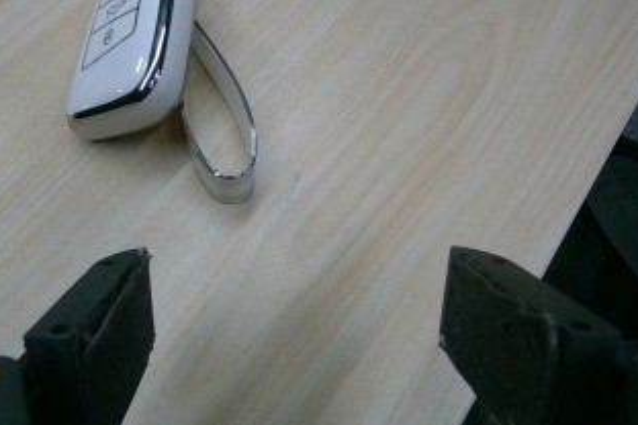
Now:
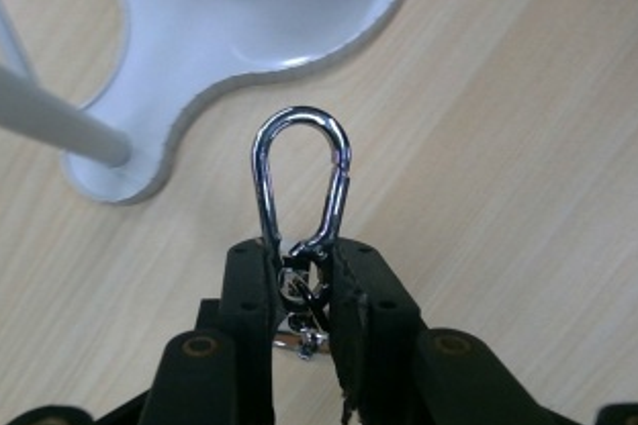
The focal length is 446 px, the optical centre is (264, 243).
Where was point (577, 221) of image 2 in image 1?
[365, 18]
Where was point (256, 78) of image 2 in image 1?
out of view
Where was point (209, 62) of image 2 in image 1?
out of view
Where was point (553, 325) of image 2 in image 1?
[340, 131]
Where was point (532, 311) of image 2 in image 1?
[312, 112]
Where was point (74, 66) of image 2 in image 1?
out of view
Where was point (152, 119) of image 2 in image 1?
out of view
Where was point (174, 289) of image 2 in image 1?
out of view
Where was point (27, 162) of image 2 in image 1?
out of view
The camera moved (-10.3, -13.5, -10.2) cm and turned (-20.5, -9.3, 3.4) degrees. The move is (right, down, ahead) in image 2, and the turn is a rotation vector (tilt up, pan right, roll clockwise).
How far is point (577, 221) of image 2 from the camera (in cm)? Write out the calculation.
In image 1: (365, 18)
Lens distortion: small
With the camera's turn undone = (365, 18) rotated by (20.5, 9.3, -3.4) degrees = (469, -278)
Disparity in y = -278 - 221 = -499 px
Pixels from centre = -278 - 243 = -521 px
Depth = (focal length * move down - pixels from centre * move ahead) / disparity = (446 * (-13.5) - (-521) * (-10.2)) / (-499) = (-6021 - 5314.2) / (-499) = -11335.2 / (-499) = 22.7 cm
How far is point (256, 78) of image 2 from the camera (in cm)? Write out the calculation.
In image 1: out of view, so can't triangulate
Estimated depth: about 23.6 cm
